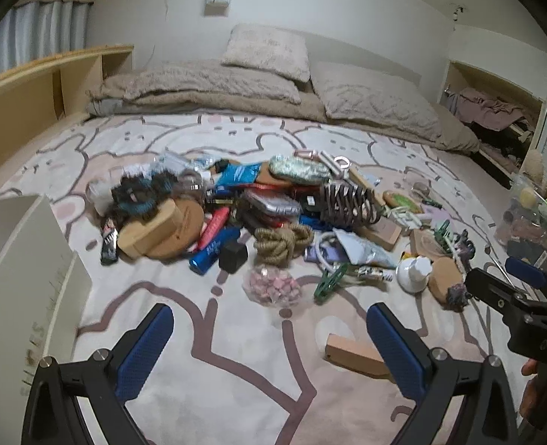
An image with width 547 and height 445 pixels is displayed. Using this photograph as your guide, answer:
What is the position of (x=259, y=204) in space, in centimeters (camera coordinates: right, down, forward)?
(-1.9, -2.5, 31.4)

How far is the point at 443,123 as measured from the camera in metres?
0.91

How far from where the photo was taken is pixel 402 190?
0.49m

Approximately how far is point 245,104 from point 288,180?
1.748ft

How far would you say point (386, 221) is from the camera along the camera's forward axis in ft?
1.16

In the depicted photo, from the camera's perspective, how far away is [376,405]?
14.4 centimetres

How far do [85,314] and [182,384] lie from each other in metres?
0.13

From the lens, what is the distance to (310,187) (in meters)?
0.38

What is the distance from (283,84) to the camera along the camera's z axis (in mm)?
804

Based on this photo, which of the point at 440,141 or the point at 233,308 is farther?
the point at 440,141

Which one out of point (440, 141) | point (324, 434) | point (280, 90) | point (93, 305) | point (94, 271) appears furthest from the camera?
point (440, 141)

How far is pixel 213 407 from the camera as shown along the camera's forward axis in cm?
13.6

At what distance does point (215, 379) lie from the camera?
157 millimetres

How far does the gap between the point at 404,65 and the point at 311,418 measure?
166.2 centimetres

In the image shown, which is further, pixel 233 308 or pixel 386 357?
pixel 233 308

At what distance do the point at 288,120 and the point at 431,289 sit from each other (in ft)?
2.29

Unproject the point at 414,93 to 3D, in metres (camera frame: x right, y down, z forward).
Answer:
(0.750, -0.703, 0.913)

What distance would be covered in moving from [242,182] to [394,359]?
0.32 m

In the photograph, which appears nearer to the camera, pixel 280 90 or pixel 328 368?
pixel 328 368

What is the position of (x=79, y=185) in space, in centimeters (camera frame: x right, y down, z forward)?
(-38.5, -8.4, 33.3)

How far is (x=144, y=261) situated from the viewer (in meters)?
0.24

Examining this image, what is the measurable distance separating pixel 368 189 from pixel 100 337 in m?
0.39

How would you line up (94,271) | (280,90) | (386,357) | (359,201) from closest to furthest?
1. (386,357)
2. (94,271)
3. (359,201)
4. (280,90)
